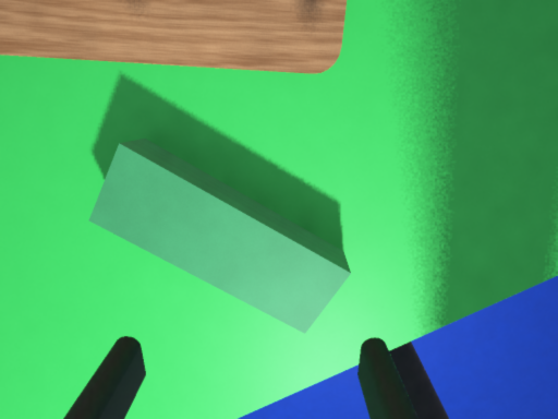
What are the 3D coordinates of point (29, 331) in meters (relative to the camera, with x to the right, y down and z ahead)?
(-0.216, 0.105, 0.264)

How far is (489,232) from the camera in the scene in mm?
214

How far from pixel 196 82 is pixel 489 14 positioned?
176 mm

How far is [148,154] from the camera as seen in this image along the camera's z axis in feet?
0.608

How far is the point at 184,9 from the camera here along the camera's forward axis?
0.180m

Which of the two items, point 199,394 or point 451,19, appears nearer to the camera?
point 451,19

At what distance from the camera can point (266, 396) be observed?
0.273m

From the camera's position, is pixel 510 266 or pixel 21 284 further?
pixel 21 284

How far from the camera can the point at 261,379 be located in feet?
0.875

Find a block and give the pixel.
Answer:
[218, 235]

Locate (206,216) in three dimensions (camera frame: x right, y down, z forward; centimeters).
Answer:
(-4.5, 0.4, 18.7)

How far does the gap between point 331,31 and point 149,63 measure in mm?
114

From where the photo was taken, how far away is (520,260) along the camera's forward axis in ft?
0.719

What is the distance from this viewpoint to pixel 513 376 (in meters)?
1.344

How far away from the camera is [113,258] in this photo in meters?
0.237

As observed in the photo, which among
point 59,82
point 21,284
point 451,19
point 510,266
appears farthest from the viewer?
point 21,284

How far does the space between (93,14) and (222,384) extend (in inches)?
11.55

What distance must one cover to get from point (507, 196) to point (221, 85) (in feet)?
0.667
